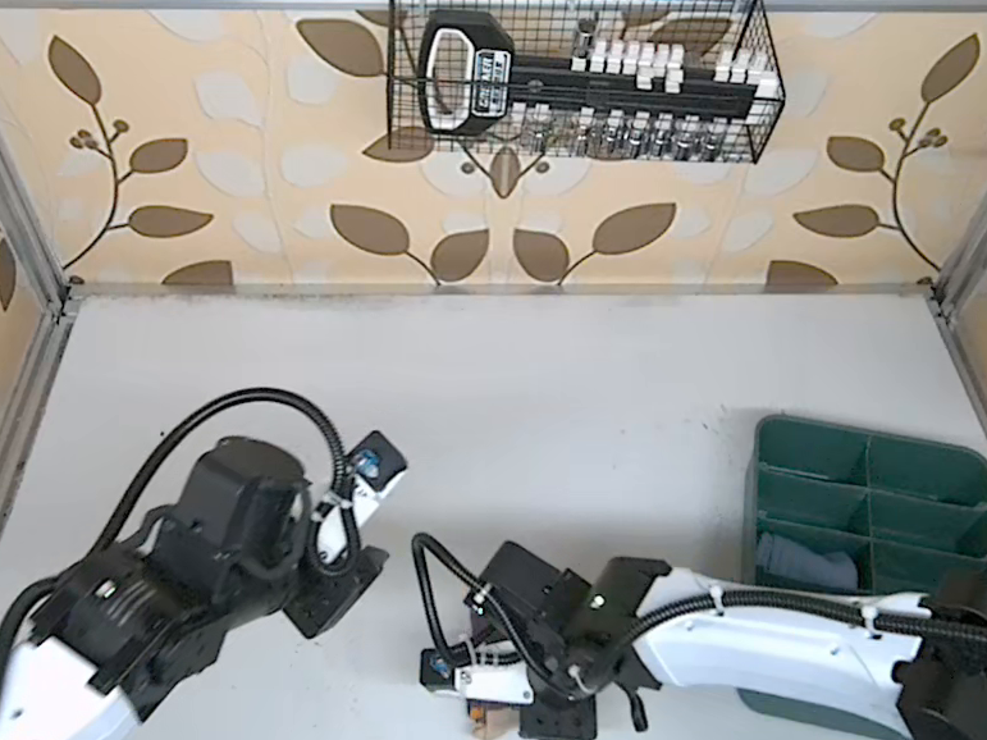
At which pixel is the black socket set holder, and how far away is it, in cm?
(607, 94), 84.3 cm
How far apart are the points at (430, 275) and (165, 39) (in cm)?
43.5
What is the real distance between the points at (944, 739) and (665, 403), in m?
0.68
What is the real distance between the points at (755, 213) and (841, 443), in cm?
33.3
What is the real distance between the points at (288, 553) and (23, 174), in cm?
74.4
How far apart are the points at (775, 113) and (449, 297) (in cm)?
50.0
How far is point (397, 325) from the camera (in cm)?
121.4
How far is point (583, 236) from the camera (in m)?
1.20
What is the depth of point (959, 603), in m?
0.49
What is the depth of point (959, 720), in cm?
44.9
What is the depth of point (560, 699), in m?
0.73
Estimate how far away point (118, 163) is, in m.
1.12
